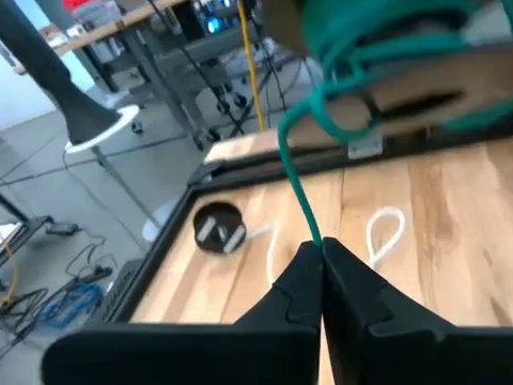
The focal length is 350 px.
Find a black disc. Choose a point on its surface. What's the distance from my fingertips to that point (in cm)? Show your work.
Where the fingertips would meet: at (323, 256), depth ≈ 11.0 cm
Black disc: at (218, 224), depth ≈ 44.8 cm
Ahead = object depth − fingertip depth = 44.8 − 11.0 = 33.8 cm
Right of the fingertips ≈ -10.4 cm
Down from the fingertips ≈ 1.7 cm
Straight-line distance = √(ahead² + right² + down²) = √(33.8² + (-10.4)² + 1.7²) = 35.4 cm
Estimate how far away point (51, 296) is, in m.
1.864
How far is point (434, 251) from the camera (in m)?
0.357
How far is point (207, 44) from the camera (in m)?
2.133
